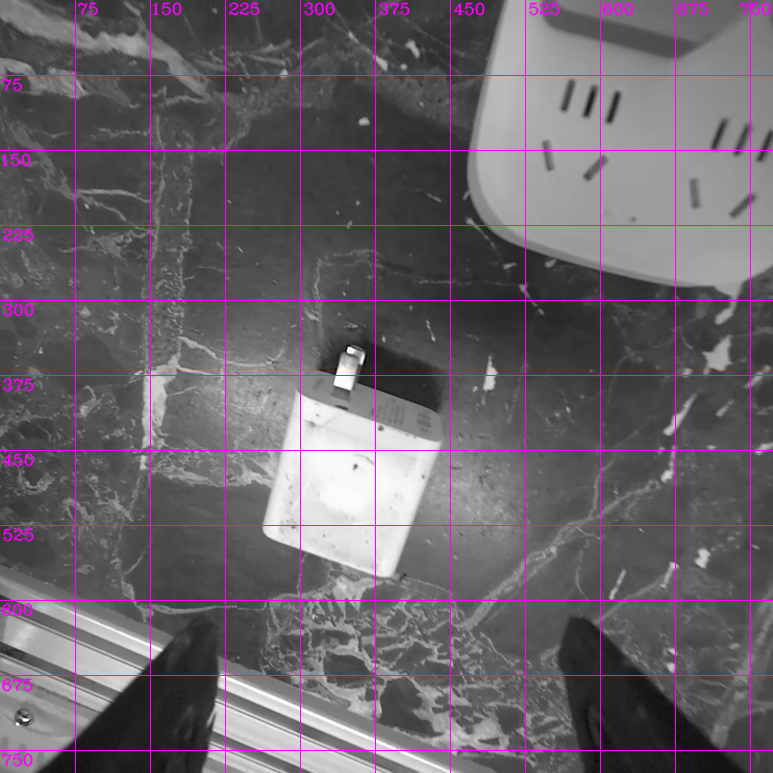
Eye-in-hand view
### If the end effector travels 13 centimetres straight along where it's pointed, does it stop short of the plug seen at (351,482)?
no

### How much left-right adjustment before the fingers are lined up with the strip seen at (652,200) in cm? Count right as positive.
7.8

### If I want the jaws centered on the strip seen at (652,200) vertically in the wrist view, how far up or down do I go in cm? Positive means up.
7.7

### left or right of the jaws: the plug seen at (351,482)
left

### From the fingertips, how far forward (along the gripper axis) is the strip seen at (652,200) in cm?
7.0

